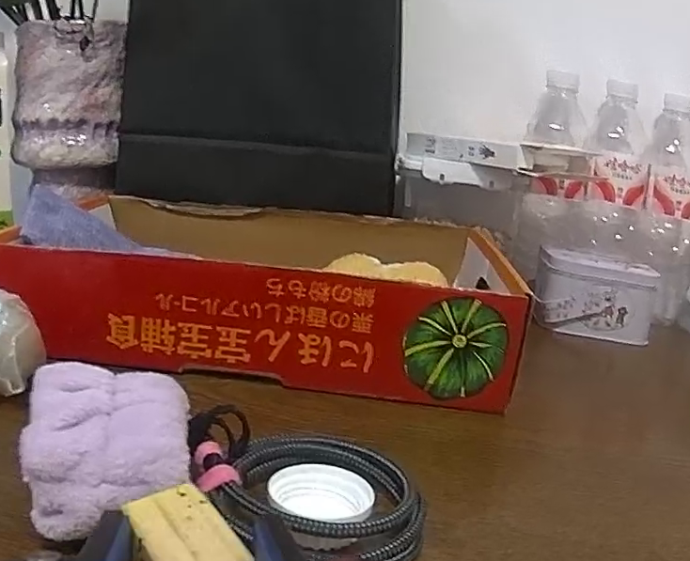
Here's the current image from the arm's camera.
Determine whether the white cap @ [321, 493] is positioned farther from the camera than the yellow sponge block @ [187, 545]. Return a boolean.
True
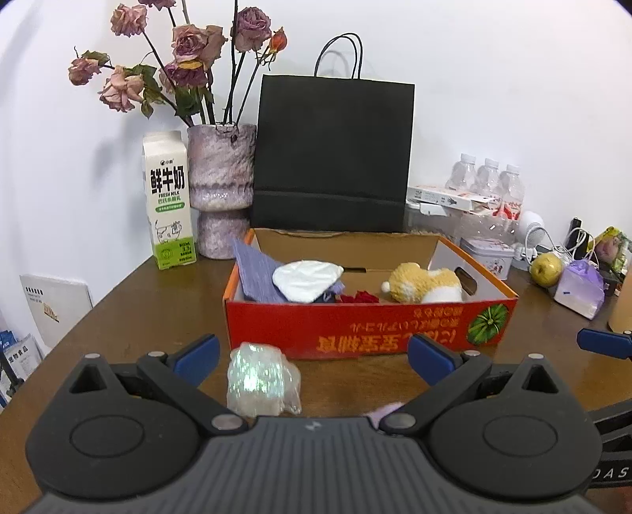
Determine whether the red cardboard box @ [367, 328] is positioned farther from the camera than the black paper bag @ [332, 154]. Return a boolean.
False
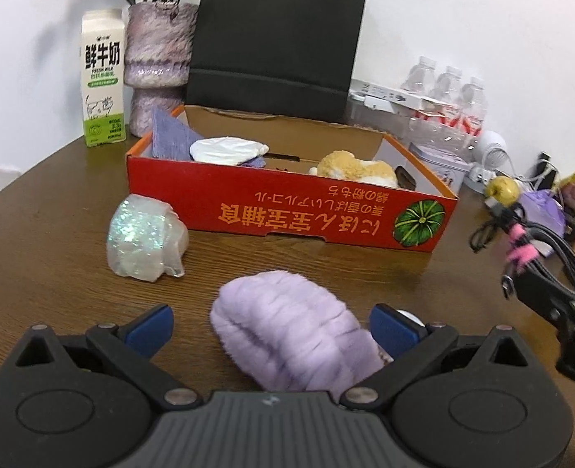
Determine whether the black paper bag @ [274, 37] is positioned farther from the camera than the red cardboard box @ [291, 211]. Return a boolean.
True
